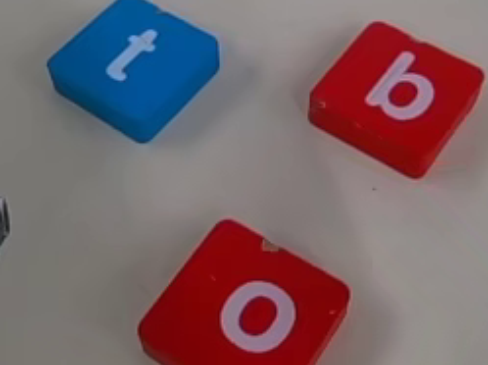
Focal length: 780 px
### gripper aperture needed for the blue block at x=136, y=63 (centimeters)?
Width-wise, the blue block at x=136, y=63 comes in at 3.3cm.

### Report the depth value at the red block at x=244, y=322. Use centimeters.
The red block at x=244, y=322 sits 14.8cm from the camera.

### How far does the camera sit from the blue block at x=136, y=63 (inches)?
The blue block at x=136, y=63 is at a depth of 7.6in.

